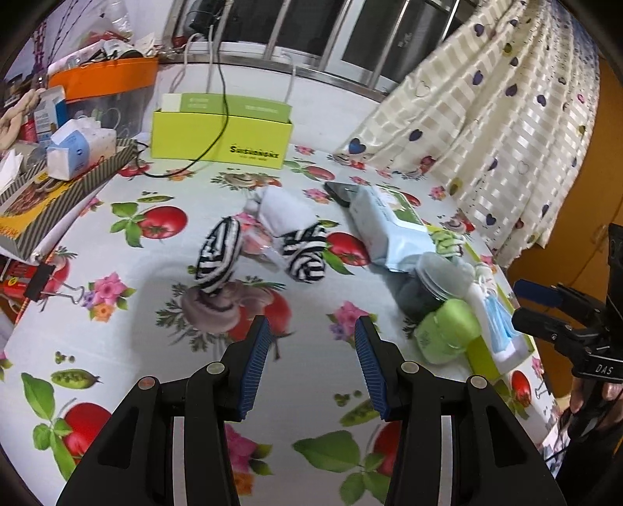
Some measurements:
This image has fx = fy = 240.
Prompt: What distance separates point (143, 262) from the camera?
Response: approximately 20.3 centimeters

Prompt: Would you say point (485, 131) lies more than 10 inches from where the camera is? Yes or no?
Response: yes

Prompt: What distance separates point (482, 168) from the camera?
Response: approximately 56.5 centimeters

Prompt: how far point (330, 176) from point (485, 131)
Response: approximately 56.5 centimeters

